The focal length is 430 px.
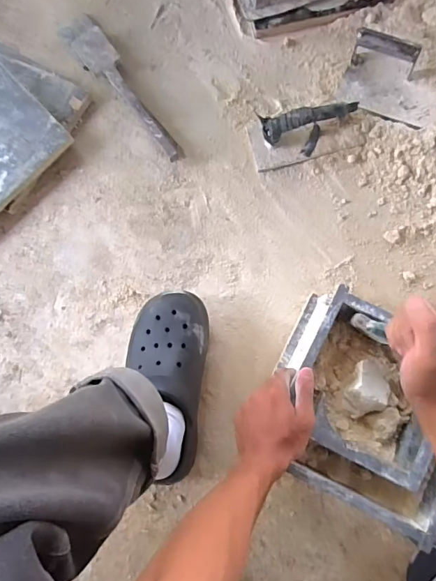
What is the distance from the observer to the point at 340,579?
0.599 m

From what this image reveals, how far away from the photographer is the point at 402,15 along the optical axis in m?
0.733

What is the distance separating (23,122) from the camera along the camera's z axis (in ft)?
2.405

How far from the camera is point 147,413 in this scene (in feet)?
1.429

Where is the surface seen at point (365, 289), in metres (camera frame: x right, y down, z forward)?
(0.231, -0.001, 0.662)

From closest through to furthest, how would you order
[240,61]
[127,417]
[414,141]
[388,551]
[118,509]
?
[118,509] < [127,417] < [388,551] < [414,141] < [240,61]

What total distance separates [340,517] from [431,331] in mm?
400

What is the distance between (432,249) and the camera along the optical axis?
2.210 ft

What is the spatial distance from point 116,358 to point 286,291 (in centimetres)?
28.6

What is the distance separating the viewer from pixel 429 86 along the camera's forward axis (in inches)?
27.66

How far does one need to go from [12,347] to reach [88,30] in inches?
22.06

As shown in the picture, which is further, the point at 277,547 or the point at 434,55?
the point at 434,55

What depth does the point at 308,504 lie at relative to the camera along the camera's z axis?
613 mm

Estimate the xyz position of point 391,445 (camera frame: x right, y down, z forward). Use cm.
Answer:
(23.2, 20.7, 55.2)

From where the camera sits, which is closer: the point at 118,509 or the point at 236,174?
the point at 118,509

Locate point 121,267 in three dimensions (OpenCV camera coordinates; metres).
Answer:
(-0.157, -0.036, 0.697)

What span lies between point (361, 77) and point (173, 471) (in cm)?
68.5

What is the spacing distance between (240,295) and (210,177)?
20.9 centimetres

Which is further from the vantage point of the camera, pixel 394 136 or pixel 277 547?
pixel 394 136

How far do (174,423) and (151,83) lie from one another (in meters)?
0.580

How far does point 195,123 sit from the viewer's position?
2.447 ft

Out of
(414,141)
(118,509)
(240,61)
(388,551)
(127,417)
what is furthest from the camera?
(240,61)

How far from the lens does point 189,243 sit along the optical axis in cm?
70.3
